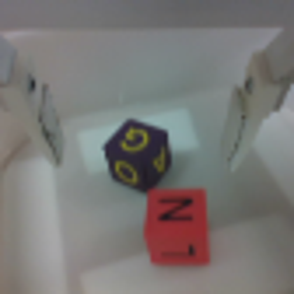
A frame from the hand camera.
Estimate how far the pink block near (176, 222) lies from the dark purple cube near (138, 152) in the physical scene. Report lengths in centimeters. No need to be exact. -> 6
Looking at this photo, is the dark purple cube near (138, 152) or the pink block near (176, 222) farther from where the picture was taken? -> dark purple cube
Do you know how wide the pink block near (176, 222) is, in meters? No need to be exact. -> 0.03
